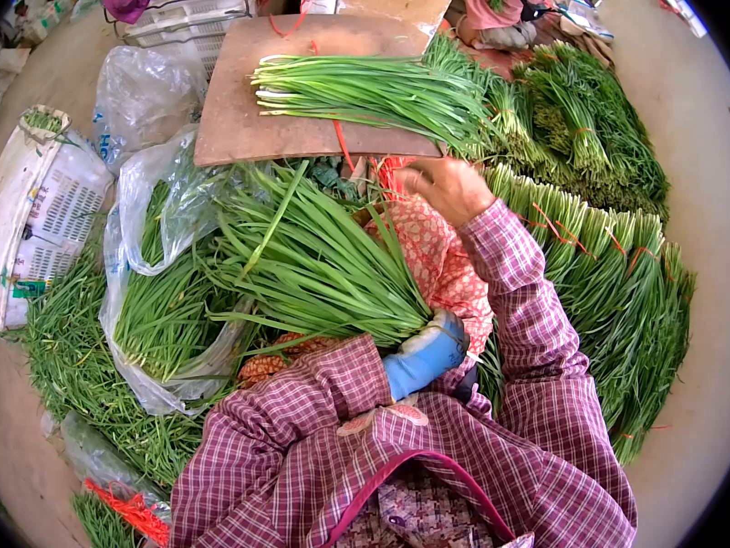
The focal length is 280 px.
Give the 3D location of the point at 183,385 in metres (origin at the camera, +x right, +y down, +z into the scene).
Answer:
(-0.390, 0.248, 0.480)

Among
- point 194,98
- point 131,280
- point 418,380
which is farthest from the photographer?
point 194,98

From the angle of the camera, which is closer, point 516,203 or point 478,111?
point 478,111

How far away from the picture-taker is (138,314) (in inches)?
16.22

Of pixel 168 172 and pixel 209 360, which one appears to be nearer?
pixel 168 172

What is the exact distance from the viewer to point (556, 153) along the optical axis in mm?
760

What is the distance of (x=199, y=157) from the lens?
14.07 inches

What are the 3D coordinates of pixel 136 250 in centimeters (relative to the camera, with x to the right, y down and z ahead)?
(-44.1, -4.3, 40.8)

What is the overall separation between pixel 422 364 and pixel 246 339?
37.7cm

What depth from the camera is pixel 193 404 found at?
52.8 cm

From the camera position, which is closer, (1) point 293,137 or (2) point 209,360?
(1) point 293,137

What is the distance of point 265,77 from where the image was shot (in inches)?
13.25

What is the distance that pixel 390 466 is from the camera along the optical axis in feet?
0.542

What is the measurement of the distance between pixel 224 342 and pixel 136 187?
0.345m

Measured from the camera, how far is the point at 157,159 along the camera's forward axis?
35.4 cm

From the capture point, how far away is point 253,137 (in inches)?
14.67

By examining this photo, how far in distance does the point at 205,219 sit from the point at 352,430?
0.427 metres

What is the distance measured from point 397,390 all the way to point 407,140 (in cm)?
38.2

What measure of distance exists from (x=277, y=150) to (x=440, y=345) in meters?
0.358

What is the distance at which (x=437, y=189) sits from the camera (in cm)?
28.0

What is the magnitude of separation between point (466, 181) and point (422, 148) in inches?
7.87

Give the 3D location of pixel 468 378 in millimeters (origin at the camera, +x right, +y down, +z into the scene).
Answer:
(182, 182, 443)

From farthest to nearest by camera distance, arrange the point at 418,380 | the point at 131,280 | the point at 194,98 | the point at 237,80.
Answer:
1. the point at 194,98
2. the point at 131,280
3. the point at 237,80
4. the point at 418,380
